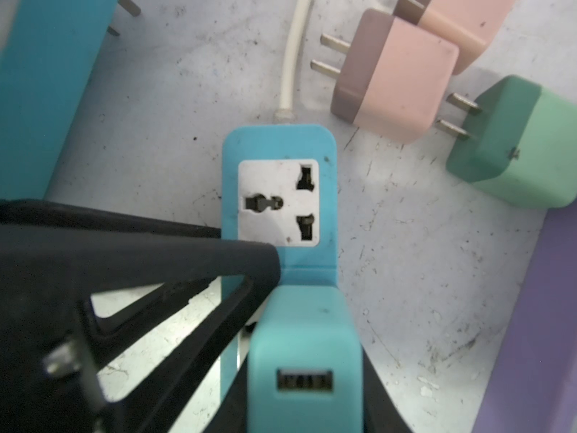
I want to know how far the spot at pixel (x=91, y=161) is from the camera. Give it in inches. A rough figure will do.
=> Depth: 6 inches.
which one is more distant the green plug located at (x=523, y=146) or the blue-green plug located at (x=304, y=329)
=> The green plug, I'd say.
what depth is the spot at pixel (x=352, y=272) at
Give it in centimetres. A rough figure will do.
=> 13 centimetres from the camera.
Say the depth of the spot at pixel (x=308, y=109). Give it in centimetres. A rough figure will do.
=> Depth: 13 centimetres.
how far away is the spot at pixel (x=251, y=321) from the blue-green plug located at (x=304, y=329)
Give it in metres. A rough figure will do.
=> 0.05 metres or so.
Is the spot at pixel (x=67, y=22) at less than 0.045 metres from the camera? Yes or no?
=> no
